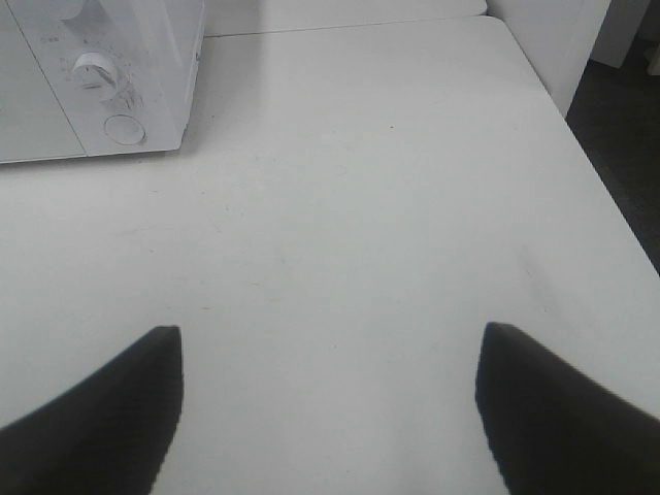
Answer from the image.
For a two-finger grasp, how wide is the round button at x=125, y=129, in centimeters? Digits only.
3.5

